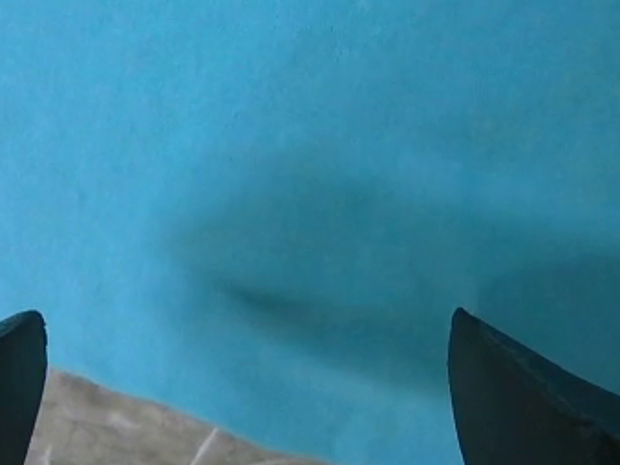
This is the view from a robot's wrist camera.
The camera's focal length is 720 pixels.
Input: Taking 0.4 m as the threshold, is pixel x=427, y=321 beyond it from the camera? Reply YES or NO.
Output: NO.
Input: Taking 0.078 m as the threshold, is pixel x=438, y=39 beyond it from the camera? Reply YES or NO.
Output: YES.
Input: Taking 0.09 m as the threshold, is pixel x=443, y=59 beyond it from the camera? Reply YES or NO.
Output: YES.
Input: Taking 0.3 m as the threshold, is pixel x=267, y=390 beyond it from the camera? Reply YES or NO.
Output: NO.
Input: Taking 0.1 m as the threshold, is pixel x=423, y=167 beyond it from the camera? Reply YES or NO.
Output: YES.
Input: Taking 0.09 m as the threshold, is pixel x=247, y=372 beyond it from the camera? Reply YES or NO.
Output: YES.
